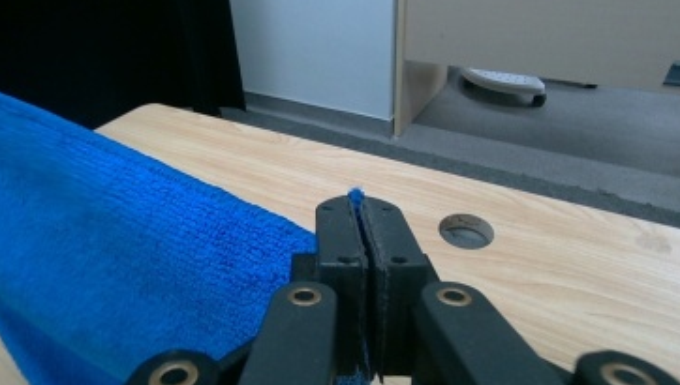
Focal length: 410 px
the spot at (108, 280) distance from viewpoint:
15.4 centimeters
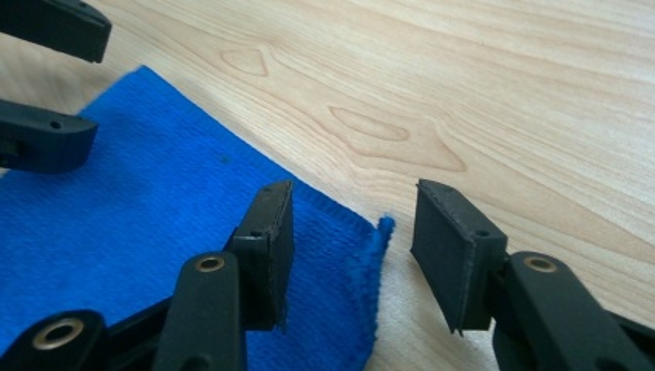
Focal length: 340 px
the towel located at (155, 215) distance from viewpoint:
11.3 centimeters
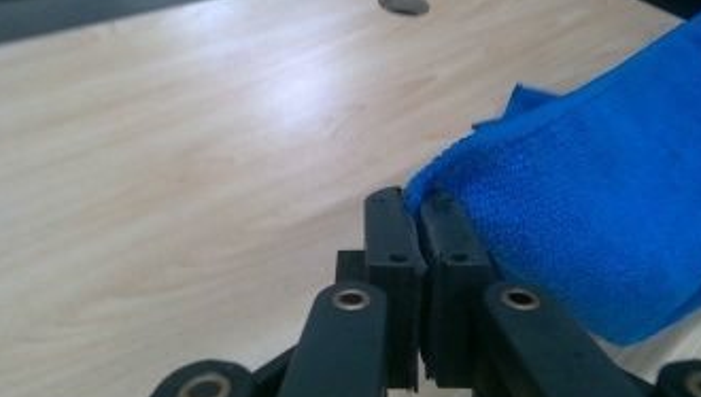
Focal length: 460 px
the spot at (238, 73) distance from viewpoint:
33.1 centimeters
